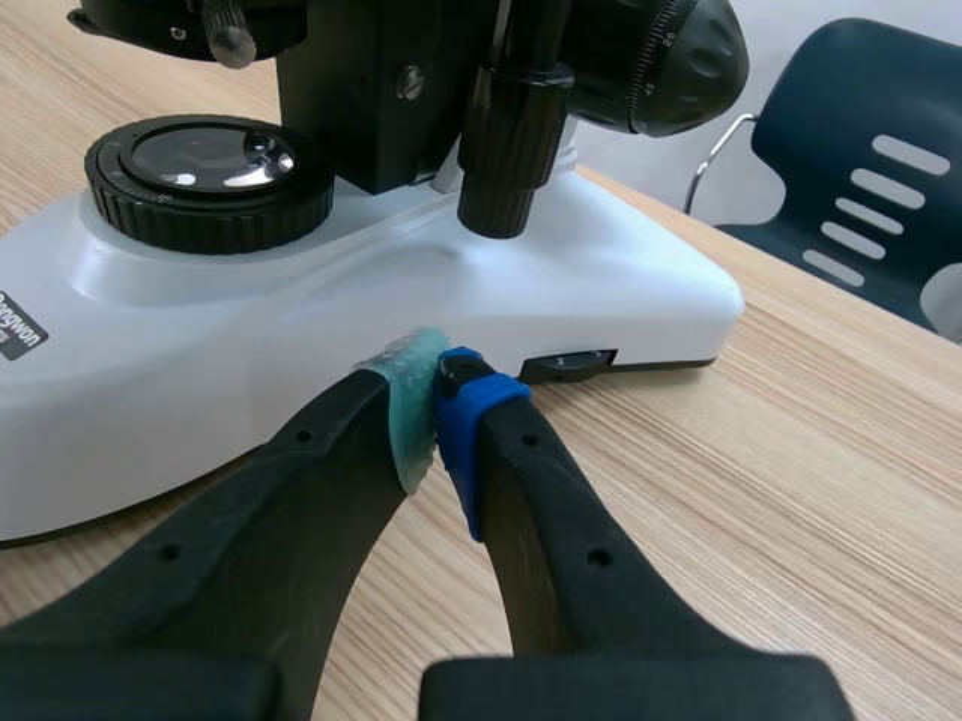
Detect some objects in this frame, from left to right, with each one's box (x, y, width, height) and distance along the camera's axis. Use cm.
white microscope: [0, 0, 749, 545]; 14.5 cm
dark green plastic chair: [685, 20, 277, 310]; 88.1 cm

